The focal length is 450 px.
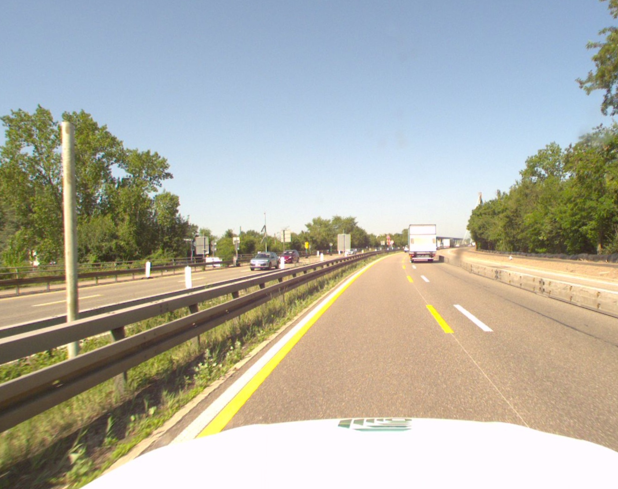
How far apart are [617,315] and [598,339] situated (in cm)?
263

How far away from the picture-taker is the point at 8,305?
19.5m

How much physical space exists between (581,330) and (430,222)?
102 feet

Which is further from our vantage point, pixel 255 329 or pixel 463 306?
pixel 463 306

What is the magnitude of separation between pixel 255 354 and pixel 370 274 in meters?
17.9

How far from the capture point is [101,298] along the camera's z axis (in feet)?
69.6

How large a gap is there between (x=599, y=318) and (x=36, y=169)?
188 ft

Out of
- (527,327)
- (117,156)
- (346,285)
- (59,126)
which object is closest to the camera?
(59,126)

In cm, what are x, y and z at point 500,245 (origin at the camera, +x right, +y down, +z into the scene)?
(3048, 16, 6813)

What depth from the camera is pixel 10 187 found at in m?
55.0

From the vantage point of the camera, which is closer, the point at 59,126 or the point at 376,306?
the point at 59,126

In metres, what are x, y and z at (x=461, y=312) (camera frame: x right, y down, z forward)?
(3.51, 1.54, 9.92)

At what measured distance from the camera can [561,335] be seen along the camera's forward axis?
7.02m

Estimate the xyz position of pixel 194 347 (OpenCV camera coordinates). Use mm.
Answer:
(-1573, 1456, 6745)

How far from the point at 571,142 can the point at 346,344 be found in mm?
31781

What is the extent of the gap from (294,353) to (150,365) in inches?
73.7

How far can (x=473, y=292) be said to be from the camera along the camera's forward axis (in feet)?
46.2

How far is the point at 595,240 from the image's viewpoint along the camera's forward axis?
30.6 metres

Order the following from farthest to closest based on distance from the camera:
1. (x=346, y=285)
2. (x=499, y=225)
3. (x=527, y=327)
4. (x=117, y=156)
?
(x=499, y=225) > (x=117, y=156) > (x=346, y=285) > (x=527, y=327)

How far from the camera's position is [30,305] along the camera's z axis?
752 inches

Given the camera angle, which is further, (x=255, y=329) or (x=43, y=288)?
(x=43, y=288)

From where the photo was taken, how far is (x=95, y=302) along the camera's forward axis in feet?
64.8

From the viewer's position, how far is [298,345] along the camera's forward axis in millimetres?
7224
